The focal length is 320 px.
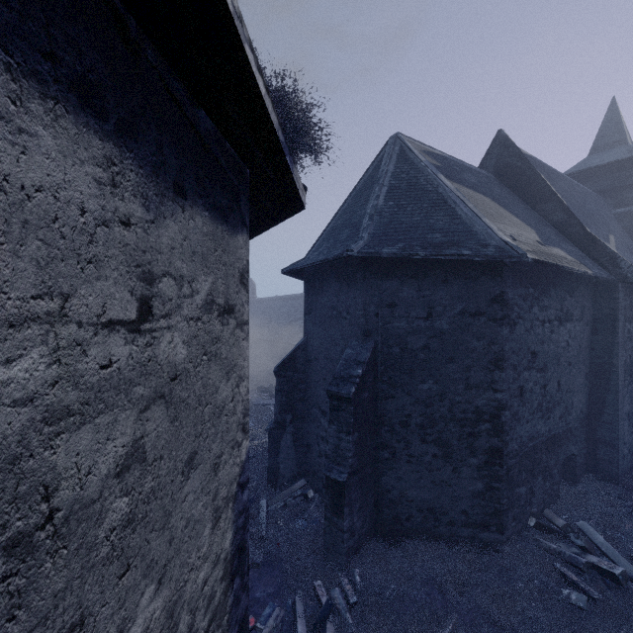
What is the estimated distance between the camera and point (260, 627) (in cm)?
580

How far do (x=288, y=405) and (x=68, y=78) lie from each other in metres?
9.54

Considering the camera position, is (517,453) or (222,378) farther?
(517,453)

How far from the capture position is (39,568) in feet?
3.90

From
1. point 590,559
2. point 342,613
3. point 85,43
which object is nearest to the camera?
point 85,43

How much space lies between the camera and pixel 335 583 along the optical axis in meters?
6.50

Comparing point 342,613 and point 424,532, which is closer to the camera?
point 342,613

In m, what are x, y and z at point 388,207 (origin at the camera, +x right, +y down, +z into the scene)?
(1.93, -2.94, 8.51)

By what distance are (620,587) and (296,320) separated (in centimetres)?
3310

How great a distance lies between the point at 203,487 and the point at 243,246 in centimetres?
220

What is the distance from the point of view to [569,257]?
364 inches

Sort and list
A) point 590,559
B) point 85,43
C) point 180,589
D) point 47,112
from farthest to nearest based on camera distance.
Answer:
point 590,559
point 180,589
point 85,43
point 47,112

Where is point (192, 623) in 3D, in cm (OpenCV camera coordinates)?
(-89, 220, 227)

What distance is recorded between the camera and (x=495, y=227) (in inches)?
301

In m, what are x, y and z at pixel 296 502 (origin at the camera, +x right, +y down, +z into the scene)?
(-0.59, 5.41, 9.19)

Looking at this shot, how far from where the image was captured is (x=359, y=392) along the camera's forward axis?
732 centimetres

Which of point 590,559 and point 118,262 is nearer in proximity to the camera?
point 118,262

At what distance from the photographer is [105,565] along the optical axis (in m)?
1.50

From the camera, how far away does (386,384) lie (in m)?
7.84

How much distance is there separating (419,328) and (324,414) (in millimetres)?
3816

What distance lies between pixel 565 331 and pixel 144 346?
1137cm

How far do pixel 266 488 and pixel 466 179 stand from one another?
1174 cm

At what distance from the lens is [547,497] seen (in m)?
8.92
